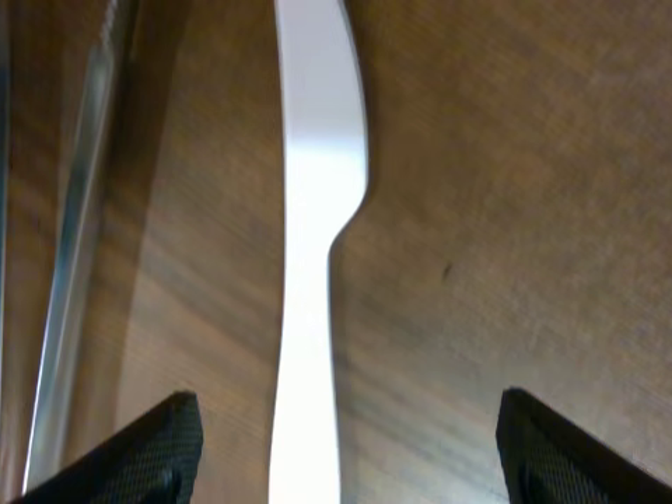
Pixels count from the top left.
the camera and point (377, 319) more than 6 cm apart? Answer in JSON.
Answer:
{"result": true}
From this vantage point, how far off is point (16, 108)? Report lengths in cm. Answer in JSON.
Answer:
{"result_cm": 13.1}
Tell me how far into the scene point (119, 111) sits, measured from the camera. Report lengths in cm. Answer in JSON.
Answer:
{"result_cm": 12.9}
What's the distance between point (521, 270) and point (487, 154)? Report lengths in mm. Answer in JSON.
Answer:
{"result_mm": 35}
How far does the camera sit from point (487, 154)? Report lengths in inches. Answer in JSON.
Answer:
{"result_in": 4.9}
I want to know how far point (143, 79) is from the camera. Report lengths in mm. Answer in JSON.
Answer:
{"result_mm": 127}
